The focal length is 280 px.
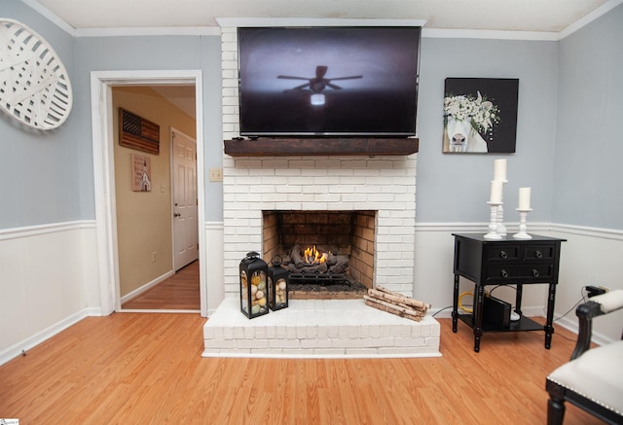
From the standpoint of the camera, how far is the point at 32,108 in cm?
184

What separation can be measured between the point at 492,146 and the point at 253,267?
2065mm

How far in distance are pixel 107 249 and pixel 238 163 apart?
4.58ft

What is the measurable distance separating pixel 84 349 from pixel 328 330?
1633 millimetres

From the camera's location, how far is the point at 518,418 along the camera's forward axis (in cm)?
130

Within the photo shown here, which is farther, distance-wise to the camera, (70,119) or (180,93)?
(180,93)

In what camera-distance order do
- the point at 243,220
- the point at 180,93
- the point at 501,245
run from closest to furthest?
the point at 501,245
the point at 243,220
the point at 180,93

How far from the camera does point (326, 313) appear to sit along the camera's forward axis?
6.29ft

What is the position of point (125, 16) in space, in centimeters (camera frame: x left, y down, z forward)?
(136, -144, 203)

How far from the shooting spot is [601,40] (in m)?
1.91

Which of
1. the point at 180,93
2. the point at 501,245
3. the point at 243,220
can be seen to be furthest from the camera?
the point at 180,93

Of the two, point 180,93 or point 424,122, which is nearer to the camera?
point 424,122

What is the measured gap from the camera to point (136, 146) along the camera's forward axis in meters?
2.86

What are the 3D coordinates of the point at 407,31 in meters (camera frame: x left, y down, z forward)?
(-0.64, -1.21, 1.86)

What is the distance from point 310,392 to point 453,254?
5.15 ft

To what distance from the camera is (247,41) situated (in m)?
1.86

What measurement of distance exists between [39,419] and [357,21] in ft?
9.63

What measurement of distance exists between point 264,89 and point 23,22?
1.61 meters

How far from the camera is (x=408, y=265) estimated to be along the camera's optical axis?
7.04 feet

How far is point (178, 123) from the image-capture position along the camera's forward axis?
384 centimetres

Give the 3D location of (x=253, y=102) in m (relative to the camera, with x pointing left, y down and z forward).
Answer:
(0.40, -0.76, 1.91)

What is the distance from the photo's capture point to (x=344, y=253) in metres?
2.56
